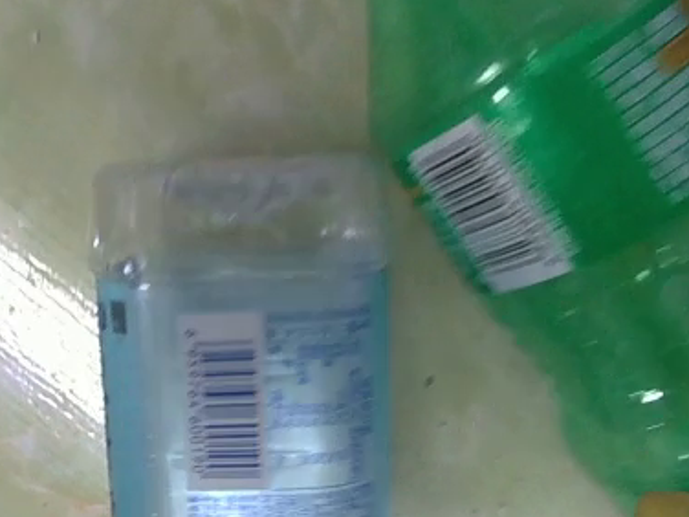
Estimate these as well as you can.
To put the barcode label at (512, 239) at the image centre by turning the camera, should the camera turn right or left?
right
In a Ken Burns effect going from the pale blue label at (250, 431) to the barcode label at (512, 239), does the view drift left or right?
right
